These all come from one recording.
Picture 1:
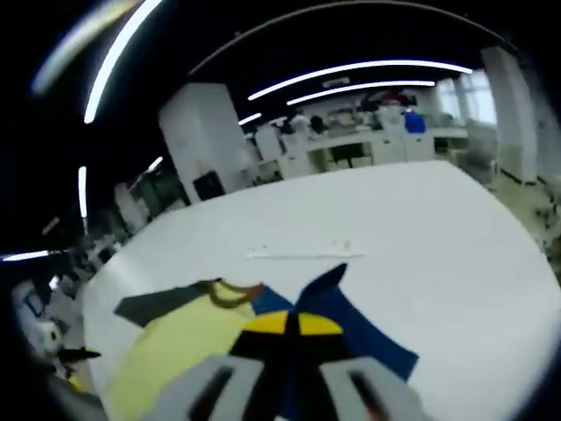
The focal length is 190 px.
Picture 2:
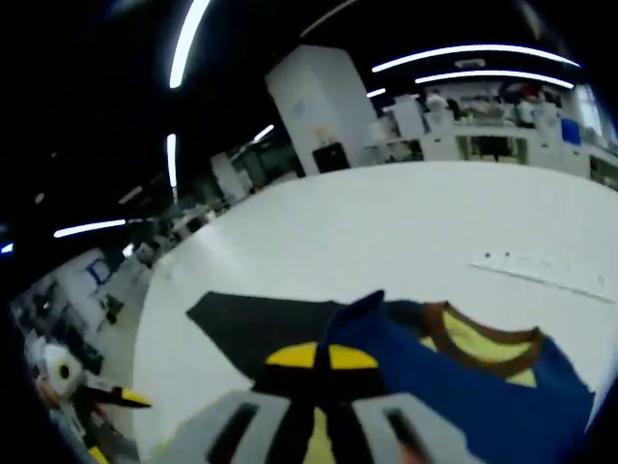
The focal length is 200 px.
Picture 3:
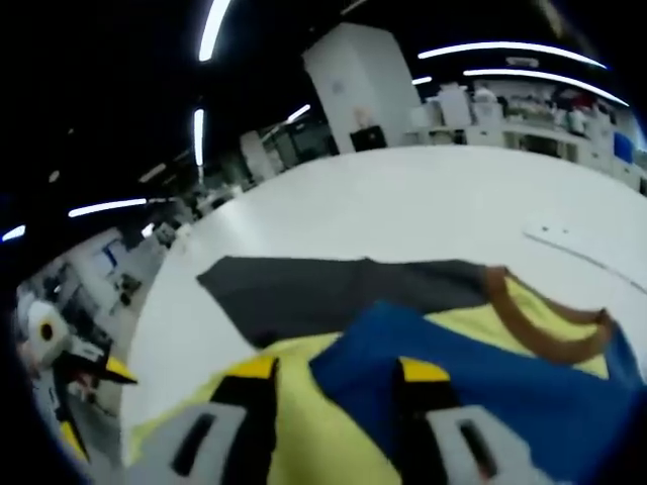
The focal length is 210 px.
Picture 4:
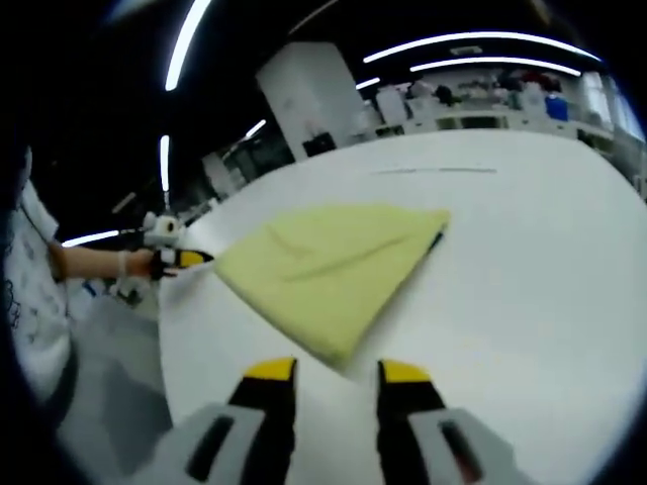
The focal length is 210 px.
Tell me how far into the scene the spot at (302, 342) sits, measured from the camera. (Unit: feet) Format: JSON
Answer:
{"result_ft": 0.5}
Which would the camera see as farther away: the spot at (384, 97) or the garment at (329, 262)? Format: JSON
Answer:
{"result": "spot at (384, 97)"}
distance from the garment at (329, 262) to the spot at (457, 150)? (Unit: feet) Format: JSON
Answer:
{"result_ft": 1.6}
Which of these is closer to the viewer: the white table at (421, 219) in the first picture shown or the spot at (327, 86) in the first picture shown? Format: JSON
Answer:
{"result": "white table at (421, 219) in the first picture shown"}
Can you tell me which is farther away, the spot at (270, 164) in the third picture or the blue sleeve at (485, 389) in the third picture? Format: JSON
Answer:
{"result": "spot at (270, 164) in the third picture"}
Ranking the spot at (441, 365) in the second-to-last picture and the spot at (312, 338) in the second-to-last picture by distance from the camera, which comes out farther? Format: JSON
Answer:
{"result": "spot at (312, 338) in the second-to-last picture"}
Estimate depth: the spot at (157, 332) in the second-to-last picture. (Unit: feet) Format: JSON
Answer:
{"result_ft": 0.9}
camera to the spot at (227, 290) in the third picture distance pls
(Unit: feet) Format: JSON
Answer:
{"result_ft": 0.9}
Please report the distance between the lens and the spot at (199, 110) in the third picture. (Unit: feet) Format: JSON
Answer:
{"result_ft": 8.2}
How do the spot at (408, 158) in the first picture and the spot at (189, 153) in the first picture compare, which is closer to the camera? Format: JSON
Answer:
{"result": "spot at (408, 158) in the first picture"}
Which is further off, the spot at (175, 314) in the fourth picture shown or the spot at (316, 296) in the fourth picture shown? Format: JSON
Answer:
{"result": "spot at (175, 314) in the fourth picture shown"}
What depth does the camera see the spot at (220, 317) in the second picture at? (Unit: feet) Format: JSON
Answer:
{"result_ft": 1.1}
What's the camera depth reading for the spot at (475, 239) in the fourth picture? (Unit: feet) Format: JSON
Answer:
{"result_ft": 0.6}
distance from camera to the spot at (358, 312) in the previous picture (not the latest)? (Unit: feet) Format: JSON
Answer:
{"result_ft": 0.6}
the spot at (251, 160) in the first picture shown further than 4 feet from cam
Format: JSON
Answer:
{"result": true}
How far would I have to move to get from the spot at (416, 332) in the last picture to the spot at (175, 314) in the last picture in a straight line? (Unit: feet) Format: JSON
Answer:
{"result_ft": 1.3}
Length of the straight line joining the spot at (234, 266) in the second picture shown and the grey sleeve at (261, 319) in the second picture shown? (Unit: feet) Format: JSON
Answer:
{"result_ft": 0.8}
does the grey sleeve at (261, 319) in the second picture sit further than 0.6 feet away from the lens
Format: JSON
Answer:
{"result": true}
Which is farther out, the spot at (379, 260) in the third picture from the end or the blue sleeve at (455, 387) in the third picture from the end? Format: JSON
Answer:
{"result": "spot at (379, 260) in the third picture from the end"}
